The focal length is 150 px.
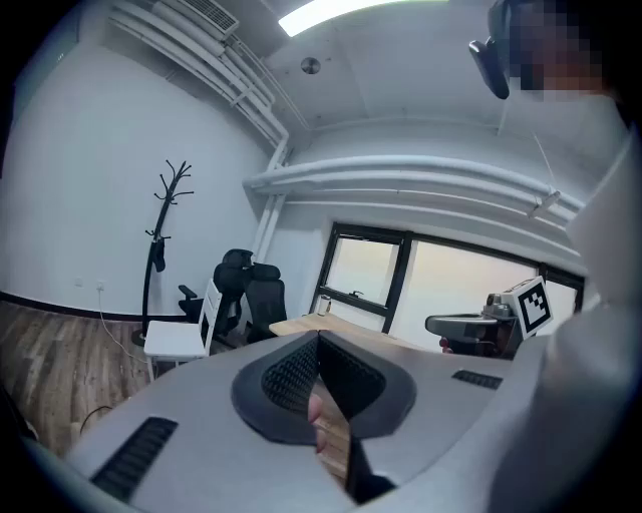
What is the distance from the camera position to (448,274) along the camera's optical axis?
3.916 ft

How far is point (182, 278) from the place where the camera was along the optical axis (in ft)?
4.501

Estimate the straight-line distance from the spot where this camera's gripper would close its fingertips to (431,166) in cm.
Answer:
117.2

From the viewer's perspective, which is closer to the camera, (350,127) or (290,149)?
(350,127)

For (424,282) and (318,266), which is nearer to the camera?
(424,282)

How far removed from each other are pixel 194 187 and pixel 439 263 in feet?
8.799

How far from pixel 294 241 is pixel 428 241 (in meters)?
1.490

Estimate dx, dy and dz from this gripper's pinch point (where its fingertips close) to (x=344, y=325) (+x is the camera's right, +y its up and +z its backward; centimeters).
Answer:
(22.2, -53.3, -110.5)

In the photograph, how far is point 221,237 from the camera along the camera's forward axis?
67.05 inches

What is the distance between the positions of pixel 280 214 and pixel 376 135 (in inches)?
61.35

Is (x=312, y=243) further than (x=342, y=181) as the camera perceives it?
Yes

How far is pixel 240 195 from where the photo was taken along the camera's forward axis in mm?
1797

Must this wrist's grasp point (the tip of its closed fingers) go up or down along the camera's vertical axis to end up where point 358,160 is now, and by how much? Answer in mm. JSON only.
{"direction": "up", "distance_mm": 776}

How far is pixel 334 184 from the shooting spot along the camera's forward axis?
135.6 cm

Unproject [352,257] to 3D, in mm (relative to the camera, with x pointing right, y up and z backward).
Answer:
(410, -4, -1740)

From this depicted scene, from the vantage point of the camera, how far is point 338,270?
70.94 inches

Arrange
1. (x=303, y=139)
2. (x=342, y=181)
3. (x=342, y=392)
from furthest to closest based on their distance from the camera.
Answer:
(x=303, y=139) > (x=342, y=181) > (x=342, y=392)

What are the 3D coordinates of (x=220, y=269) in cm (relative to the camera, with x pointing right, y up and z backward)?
(-74.2, -9.4, -103.7)

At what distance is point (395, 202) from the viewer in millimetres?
1287

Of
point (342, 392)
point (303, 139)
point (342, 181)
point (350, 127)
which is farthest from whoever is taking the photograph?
point (303, 139)

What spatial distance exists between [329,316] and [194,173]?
2.059 metres

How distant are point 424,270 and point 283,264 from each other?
5.153 feet

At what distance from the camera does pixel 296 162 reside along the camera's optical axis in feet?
6.236

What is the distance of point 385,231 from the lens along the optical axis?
61.55 inches

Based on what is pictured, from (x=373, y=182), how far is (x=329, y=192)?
57.5 cm

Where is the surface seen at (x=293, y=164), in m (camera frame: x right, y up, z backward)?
(-0.339, 1.296, -1.921)

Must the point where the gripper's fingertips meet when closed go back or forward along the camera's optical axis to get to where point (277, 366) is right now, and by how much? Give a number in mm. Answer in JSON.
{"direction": "back", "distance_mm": 42}
